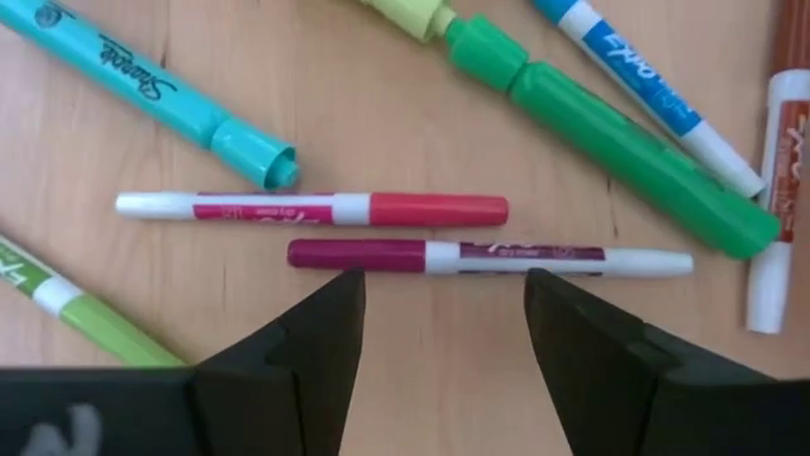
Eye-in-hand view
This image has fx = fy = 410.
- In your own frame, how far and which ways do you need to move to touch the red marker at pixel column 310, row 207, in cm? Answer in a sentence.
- You'd move 4.3 cm to the left, 1.2 cm up and 4.1 cm forward.
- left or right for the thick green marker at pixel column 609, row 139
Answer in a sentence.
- Pretty sure it's right.
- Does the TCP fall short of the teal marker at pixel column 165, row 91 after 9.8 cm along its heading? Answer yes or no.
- No.
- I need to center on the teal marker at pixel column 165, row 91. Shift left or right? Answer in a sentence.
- It's left for the teal marker at pixel column 165, row 91.
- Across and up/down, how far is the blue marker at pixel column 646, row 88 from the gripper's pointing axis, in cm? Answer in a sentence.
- The sideways and vertical offset from the gripper's axis to the blue marker at pixel column 646, row 88 is 7.6 cm to the right and 5.1 cm up.
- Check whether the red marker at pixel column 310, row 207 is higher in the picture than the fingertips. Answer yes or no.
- Yes.
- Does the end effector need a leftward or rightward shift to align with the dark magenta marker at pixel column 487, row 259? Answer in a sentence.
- It's right for the dark magenta marker at pixel column 487, row 259.
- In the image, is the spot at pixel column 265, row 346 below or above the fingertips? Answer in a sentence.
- In the image, the spot at pixel column 265, row 346 is below the fingertips.
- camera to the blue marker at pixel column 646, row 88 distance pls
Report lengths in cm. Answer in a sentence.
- It's 14.6 cm away.
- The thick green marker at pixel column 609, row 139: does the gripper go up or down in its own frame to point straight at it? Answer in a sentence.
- To aim directly at the thick green marker at pixel column 609, row 139, the end effector must shift, in its own frame, up.
